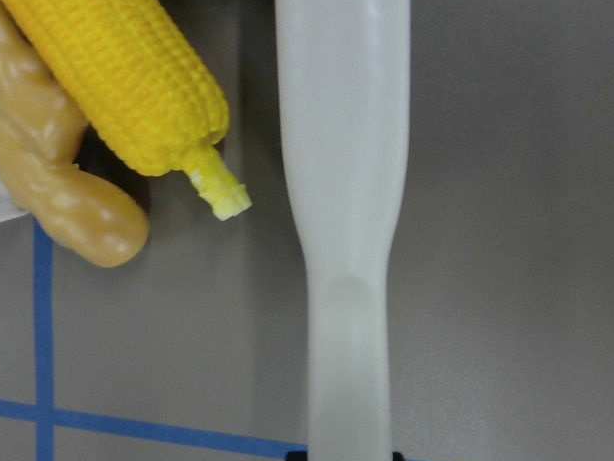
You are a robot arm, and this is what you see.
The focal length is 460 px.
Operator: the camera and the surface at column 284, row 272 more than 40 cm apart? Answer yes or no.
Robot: no
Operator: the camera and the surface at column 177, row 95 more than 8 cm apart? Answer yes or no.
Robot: yes
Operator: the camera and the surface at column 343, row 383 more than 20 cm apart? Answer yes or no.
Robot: no
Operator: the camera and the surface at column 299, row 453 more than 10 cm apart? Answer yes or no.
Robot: yes
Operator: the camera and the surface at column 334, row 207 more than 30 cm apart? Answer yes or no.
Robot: no
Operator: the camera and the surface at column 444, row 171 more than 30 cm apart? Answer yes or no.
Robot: no
